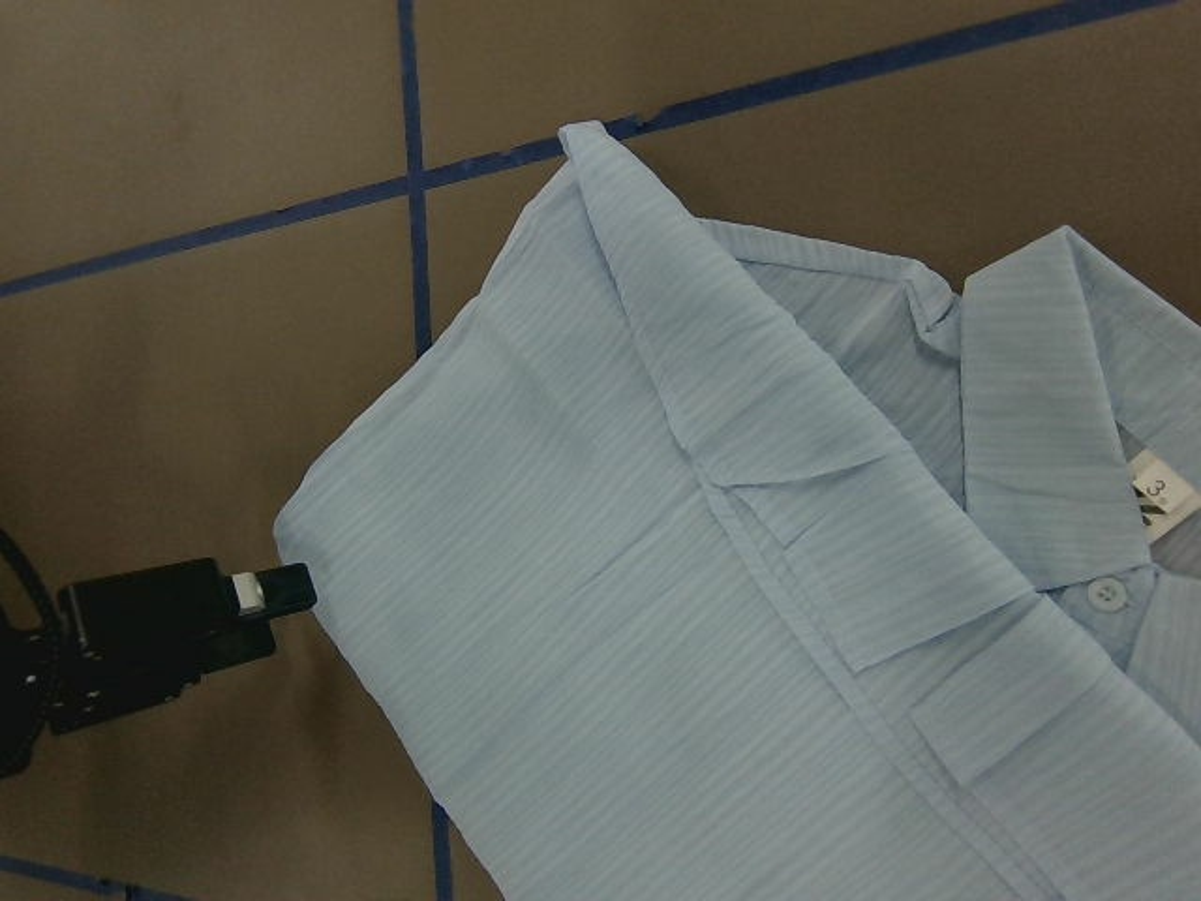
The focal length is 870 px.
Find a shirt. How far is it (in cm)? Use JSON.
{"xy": [672, 618], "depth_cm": 38.2}
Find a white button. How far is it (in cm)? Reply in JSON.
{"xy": [1108, 592], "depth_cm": 30.7}
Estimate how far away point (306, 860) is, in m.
0.46
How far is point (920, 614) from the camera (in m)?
0.33
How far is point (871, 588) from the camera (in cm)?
33.6
